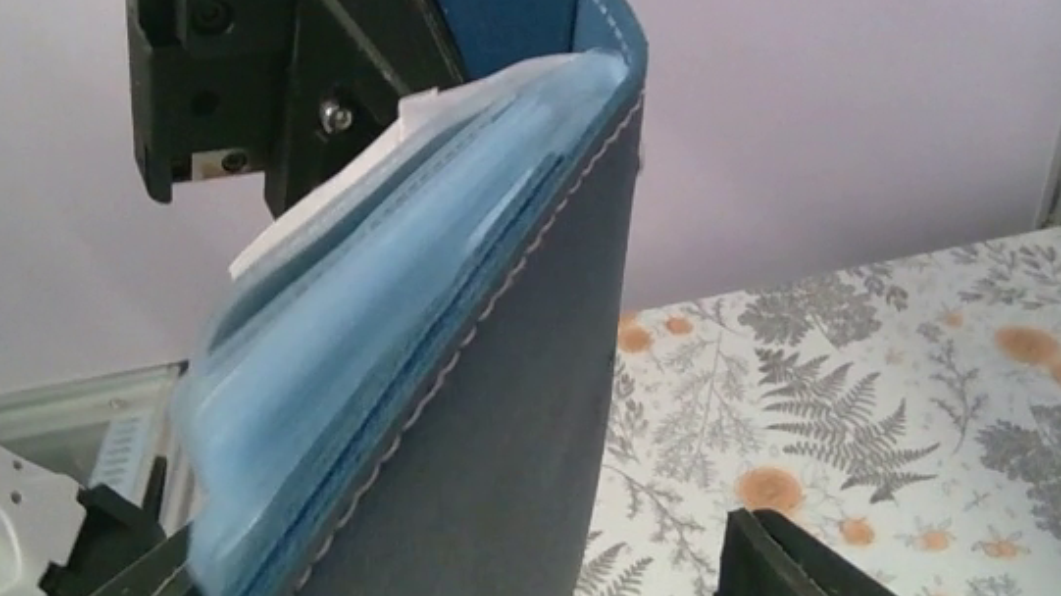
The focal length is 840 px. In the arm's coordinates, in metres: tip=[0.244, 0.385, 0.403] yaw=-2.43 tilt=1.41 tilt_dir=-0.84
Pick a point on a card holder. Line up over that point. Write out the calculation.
Card holder: at (387, 575)
Spot straight below the gripper: (497, 557)
Offset right in the picture ~ -0.007 m
Offset up in the picture ~ -0.014 m
Picture right, in the arm's axes = (cos(yaw), sin(yaw)) = (cos(-2.43), sin(-2.43)) = (-0.757, -0.653)
Picture up, in the arm's axes = (-sin(yaw), cos(yaw)) = (0.653, -0.757)
Move = offset right * picture right + offset up * picture up = -0.007 * (-0.757, -0.653) + (-0.014) * (0.653, -0.757) = (-0.004, 0.015) m
New position = tip + move = (0.244, 0.385) + (-0.004, 0.015) = (0.240, 0.400) m
Distance to move = sqrt((-0.004)**2 + 0.015**2) = 0.016 m
Lined up already (within 0.02 m)? 0.016 < 0.02, so yes
